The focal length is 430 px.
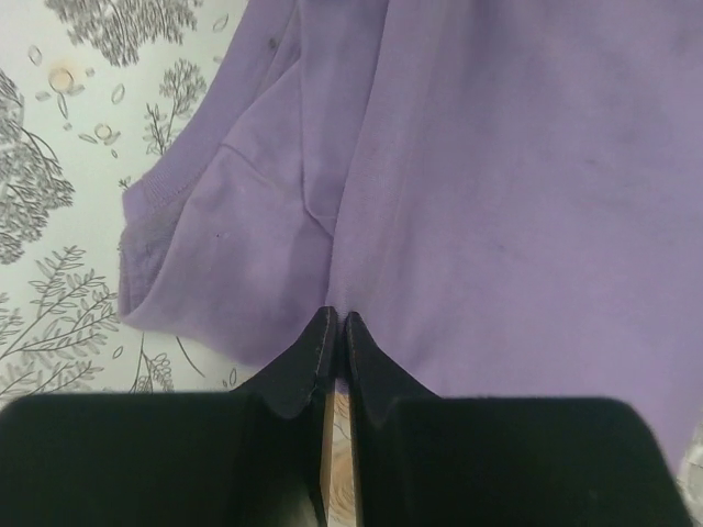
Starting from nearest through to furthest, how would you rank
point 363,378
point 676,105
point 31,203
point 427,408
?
point 427,408 → point 363,378 → point 31,203 → point 676,105

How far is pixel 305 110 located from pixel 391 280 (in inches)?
3.24

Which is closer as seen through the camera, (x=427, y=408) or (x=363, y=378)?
(x=427, y=408)

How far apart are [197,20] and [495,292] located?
0.580ft

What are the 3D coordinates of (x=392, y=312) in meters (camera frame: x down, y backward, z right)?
(0.020, -0.191, 0.022)

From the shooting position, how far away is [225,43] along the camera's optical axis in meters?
0.18

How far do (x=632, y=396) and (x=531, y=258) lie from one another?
0.09 metres

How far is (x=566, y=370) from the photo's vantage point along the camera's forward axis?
212 millimetres

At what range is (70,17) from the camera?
0.17 meters

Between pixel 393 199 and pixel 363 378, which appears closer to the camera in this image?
pixel 363 378

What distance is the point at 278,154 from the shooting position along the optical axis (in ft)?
0.61

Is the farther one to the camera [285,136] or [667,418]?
[667,418]

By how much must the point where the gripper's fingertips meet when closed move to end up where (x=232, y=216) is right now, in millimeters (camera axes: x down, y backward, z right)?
(-39, -33, -45)

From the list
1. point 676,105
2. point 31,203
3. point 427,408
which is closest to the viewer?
point 427,408

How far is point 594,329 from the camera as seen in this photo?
0.693 feet

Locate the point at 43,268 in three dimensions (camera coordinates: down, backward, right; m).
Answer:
(0.000, -0.173, -0.122)

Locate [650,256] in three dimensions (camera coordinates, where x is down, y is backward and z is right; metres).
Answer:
(-0.005, -0.210, 0.152)

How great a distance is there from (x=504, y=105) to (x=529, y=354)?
0.387ft

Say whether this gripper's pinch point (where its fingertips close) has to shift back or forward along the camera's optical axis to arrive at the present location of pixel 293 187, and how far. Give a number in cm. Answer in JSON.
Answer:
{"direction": "forward", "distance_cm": 3.7}

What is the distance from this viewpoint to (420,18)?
0.18 m

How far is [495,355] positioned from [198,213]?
0.15 m

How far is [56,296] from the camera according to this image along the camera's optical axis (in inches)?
6.86

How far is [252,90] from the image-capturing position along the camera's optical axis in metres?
0.18

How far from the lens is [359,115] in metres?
0.19

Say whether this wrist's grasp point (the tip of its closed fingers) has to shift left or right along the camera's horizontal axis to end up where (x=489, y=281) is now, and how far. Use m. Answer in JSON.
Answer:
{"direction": "right", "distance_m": 0.070}

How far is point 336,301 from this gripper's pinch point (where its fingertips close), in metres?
0.03

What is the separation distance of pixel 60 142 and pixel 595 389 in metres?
0.27
